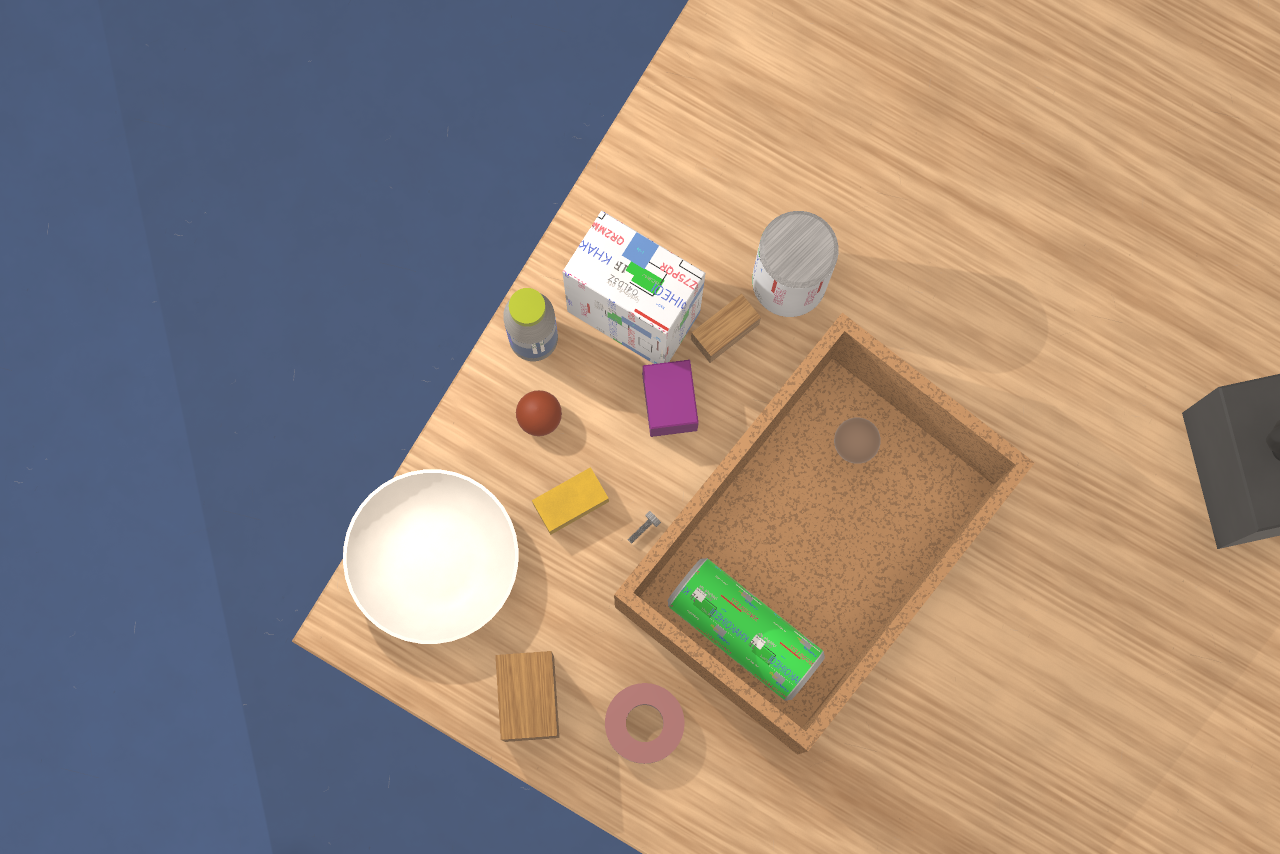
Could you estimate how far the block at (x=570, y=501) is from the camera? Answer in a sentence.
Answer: That's 1.96 metres.
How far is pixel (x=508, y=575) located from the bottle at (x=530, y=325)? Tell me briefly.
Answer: Straight line: 0.22 metres.
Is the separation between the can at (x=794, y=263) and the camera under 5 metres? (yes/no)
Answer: Yes.
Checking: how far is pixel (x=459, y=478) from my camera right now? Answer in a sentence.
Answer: The depth is 1.95 metres.
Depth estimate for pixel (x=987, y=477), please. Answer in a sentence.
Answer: I'd estimate 1.98 metres.
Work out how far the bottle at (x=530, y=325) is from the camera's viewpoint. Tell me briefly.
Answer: Roughly 1.89 metres.
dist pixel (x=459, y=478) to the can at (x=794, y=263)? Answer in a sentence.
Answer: That's roughly 0.34 metres.
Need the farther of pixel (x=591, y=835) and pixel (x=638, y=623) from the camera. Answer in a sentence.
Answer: Pixel (x=591, y=835) lies farther out.
